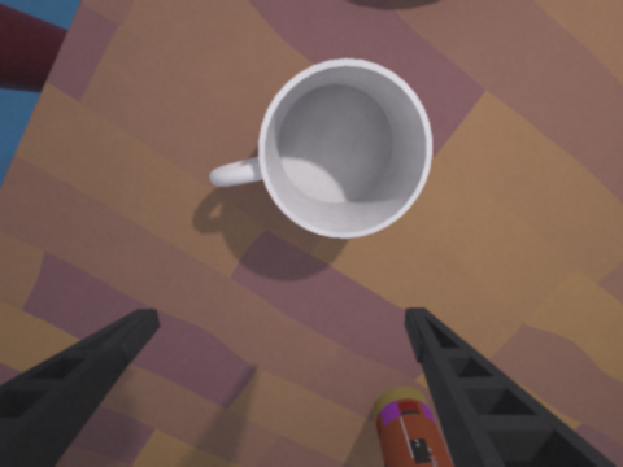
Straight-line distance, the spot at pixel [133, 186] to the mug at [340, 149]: 15.8 centimetres.
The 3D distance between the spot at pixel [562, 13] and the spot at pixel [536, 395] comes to 33.9 centimetres.
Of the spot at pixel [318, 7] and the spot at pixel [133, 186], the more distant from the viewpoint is the spot at pixel [133, 186].
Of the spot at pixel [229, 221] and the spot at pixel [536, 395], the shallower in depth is the spot at pixel [229, 221].
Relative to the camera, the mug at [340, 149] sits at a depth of 24.0 centimetres.
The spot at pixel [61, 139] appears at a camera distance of 24.3 centimetres.
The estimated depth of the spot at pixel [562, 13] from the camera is 21.3 centimetres.
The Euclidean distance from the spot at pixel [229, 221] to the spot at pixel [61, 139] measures 12.7 centimetres.
